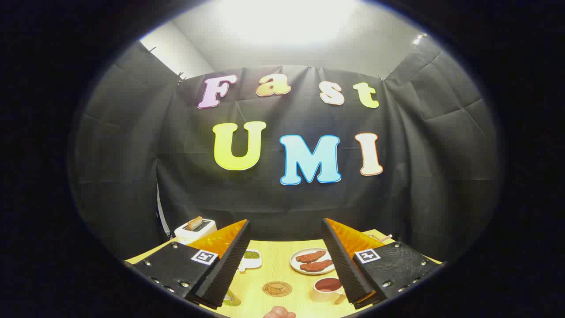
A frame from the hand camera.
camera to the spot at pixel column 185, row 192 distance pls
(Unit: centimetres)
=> approximately 71.4cm
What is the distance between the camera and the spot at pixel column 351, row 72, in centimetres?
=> approximately 85.0cm
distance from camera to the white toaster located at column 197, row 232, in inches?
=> approximately 16.4in
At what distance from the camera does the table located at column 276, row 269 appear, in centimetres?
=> approximately 40.7cm
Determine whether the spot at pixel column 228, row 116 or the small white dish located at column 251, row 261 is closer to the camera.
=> the small white dish located at column 251, row 261
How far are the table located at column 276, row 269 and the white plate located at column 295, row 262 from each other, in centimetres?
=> approximately 8.6cm
